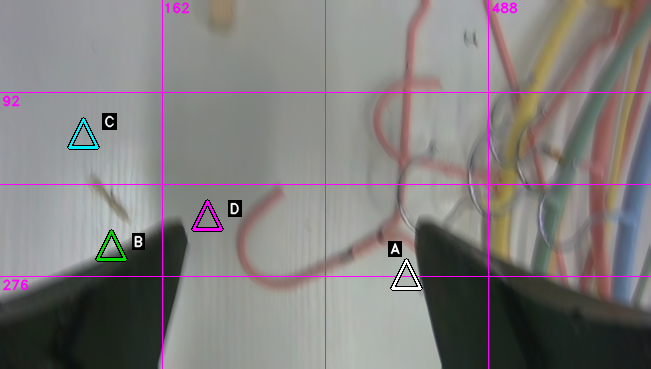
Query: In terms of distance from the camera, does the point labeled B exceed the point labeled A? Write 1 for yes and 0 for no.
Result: 0
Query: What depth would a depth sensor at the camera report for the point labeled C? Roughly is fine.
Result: ~21 centimeters.
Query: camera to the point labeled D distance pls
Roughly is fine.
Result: ~23 centimeters.
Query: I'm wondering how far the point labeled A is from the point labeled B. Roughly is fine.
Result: ~19 centimeters.
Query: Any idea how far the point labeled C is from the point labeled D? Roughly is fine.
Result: ~8 centimeters.
